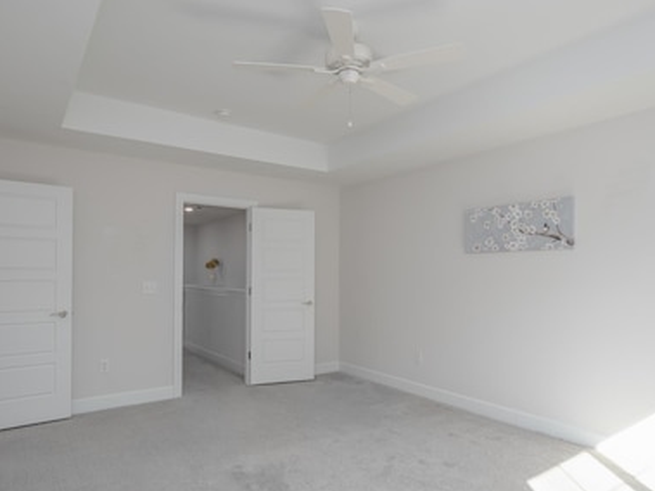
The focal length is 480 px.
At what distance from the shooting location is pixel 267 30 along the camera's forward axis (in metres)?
2.87

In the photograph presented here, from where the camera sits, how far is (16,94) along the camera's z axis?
10.6ft

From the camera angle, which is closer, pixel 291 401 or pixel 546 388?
pixel 546 388

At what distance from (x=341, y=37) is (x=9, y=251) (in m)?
3.31

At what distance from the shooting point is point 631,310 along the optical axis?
3223mm

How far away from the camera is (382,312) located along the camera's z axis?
542cm

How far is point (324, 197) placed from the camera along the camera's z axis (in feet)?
19.7

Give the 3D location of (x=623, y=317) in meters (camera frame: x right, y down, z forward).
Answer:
(2.08, 0.51, 3.27)

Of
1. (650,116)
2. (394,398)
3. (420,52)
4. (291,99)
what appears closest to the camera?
(420,52)

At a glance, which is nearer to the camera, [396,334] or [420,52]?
[420,52]

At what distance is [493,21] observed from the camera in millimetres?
2742

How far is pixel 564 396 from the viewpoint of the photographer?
358 cm

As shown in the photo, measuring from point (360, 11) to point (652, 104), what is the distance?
202 centimetres

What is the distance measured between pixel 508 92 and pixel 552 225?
1100mm

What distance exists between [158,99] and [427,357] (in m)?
3.45

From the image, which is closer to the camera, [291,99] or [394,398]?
[291,99]

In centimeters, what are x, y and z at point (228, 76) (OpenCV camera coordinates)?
(-70, -121, 354)

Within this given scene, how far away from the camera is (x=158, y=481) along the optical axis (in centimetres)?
286

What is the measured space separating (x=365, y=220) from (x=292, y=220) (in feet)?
2.86

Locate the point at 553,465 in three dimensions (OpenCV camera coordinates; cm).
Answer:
(150, 146, 304)

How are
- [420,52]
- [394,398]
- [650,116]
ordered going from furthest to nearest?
1. [394,398]
2. [650,116]
3. [420,52]

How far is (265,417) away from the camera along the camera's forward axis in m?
4.13

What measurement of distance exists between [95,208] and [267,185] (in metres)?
1.81
